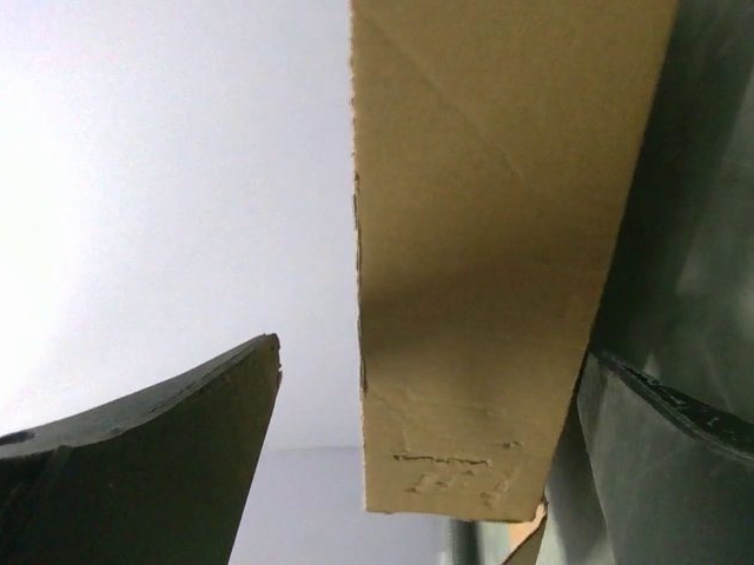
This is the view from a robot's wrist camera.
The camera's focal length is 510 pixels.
* **distance from fingertips to the box at pixel 504,85 (inches):** 3
